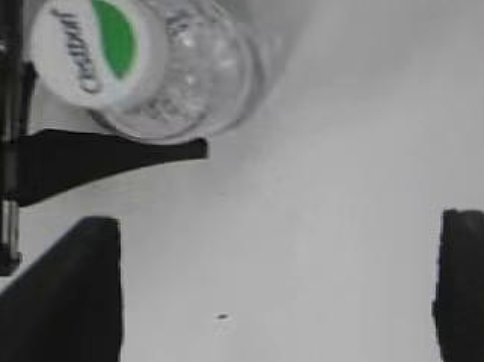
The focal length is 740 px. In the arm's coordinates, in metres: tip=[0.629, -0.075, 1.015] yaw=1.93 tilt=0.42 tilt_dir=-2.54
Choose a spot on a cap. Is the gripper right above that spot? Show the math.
Cap: at (95, 39)
Going straight down, the gripper lands at: (324, 160)
Error right in the picture ≈ -0.052 m
Error up in the picture ≈ 0.044 m
Picture right, in the arm's axes = (cos(yaw), sin(yaw)) = (cos(1.93), sin(1.93)) = (-0.352, 0.936)
Picture up, in the arm's axes = (-sin(yaw), cos(yaw)) = (-0.936, -0.352)
Move = error right · picture right + error up · picture up = -0.052 · (-0.352, 0.936) + 0.044 · (-0.936, -0.352) = (-0.023, -0.064) m
Target = tip + move = (0.629, -0.075) + (-0.023, -0.064) = (0.606, -0.139) m
Length of the move = √((-0.023)² + (-0.064)²) = 0.068 m
Lined up (within 0.02 m)? 0.068 ≥ 0.02, so no
